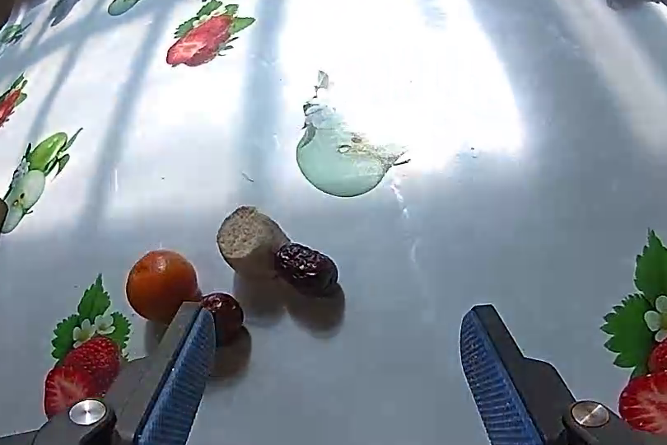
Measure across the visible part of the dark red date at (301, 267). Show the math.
Physical size ≈ 2.7 cm
Edges: (275, 254), (336, 285)
Size in pixels = √((336 − 275)² + (285 − 254)²) = 68 px
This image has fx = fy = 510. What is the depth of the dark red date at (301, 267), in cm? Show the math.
Distance = focal length × physical size ÷ size in pixels = 510 × 2.7 ÷ 68 = 20.2 cm
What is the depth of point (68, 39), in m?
0.464
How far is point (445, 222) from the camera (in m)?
0.196
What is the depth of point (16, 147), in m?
0.370
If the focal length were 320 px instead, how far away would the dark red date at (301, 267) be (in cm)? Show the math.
Distance = focal length × physical size ÷ size in pixels = 320 × 2.7 ÷ 68 = 12.7 cm
